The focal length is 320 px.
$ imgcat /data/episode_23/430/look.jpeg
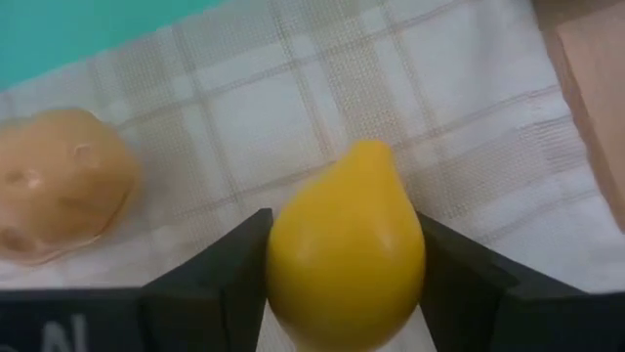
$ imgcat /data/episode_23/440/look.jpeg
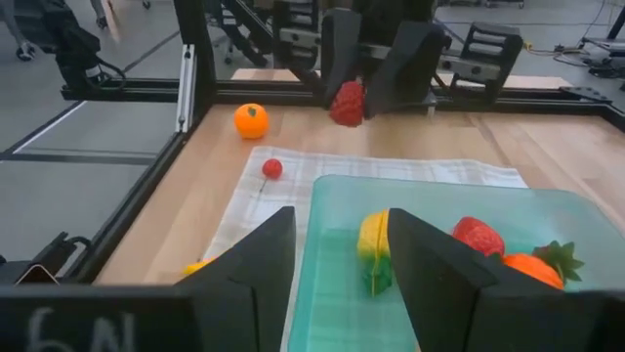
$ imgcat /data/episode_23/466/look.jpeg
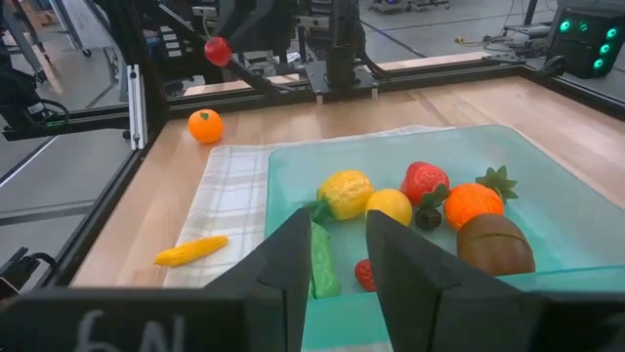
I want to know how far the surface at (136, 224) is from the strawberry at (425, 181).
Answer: 320 mm
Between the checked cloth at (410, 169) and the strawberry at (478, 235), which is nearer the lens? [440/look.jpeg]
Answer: The strawberry
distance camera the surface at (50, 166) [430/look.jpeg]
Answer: 85 mm
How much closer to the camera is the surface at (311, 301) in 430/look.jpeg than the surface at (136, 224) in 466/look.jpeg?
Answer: 286 mm
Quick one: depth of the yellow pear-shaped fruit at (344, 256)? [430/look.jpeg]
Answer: 74 mm
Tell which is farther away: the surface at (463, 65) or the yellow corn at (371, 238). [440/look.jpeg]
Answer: The yellow corn at (371, 238)
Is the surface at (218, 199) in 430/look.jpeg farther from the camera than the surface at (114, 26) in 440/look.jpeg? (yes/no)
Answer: No
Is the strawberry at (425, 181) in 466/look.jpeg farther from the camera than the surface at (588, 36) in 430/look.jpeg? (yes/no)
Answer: Yes
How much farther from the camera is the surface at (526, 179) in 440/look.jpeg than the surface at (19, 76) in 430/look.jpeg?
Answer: 298 mm
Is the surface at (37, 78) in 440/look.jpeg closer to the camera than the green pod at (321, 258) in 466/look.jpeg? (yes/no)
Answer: No
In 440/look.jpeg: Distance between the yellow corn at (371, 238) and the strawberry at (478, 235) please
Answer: 92 mm
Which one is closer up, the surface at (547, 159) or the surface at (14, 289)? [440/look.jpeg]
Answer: The surface at (14, 289)
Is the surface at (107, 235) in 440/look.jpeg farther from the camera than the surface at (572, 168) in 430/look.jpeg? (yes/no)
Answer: Yes
